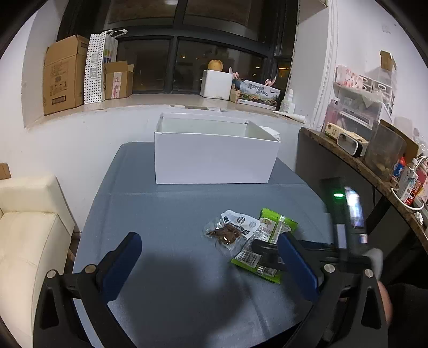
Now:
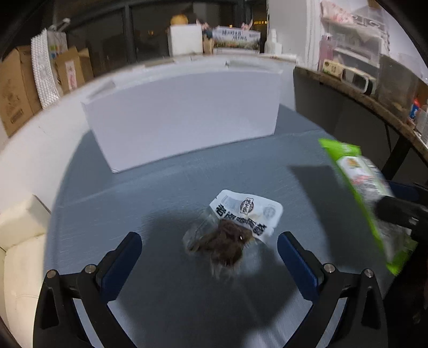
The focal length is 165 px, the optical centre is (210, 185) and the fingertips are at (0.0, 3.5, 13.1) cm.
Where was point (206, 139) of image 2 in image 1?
[222, 178]
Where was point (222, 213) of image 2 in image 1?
[226, 221]
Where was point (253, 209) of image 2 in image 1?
[244, 222]
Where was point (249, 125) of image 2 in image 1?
[251, 175]
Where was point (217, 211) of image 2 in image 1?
[224, 219]
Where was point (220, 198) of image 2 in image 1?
[226, 213]
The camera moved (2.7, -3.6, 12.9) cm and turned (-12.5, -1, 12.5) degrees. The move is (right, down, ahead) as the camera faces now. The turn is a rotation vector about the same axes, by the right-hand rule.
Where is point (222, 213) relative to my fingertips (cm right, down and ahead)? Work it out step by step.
In image 1: (226, 221)
Lens distortion: small
With the camera's turn undone = (226, 221) rotated by (12.5, 1, -12.5) degrees = (232, 180)
Disparity in y = 180 - 213 = -33 px
Pixels from centre = 180 - 185 = -5 px
Depth = (focal length * move down - pixels from centre * move ahead) / disparity = (165 * (-3.6) - (-5) * 12.9) / (-33) = (-594 - (-64.5)) / (-33) = -529.5 / (-33) = 16.0 cm
Right of the camera = (x - centre x) * depth / focal length = (222 - 210) * 16.0 / 165 = 1.2 cm
Down from the camera = (y - centre y) * depth / focal length = (213 - 185) * 16.0 / 165 = 2.7 cm
From the fingertips = (right, down, depth) - fingertips = (1.2, 2.7, 16.0) - (0.0, 3.5, 13.1) = (1.2, -0.8, 2.9) cm
Between the fingers? no
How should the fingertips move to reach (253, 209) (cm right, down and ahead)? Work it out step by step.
In image 1: (244, 222)
Lens distortion: small
With the camera's turn undone = (244, 222) rotated by (12.5, 1, -12.5) degrees = (250, 177)
Disparity in y = 177 - 209 = -32 px
Pixels from centre = 177 - 185 = -8 px
Depth = (focal length * move down - pixels from centre * move ahead) / disparity = (165 * (-3.6) - (-8) * 12.9) / (-32) = (-594 - (-103.2)) / (-32) = -490.8 / (-32) = 15.3 cm
Right of the camera = (x - centre x) * depth / focal length = (253 - 210) * 15.3 / 165 = 4.0 cm
Down from the camera = (y - centre y) * depth / focal length = (209 - 185) * 15.3 / 165 = 2.2 cm
From the fingertips = (right, down, depth) - fingertips = (4.0, 2.2, 15.3) - (0.0, 3.5, 13.1) = (4.0, -1.3, 2.2) cm
Between the fingers? no
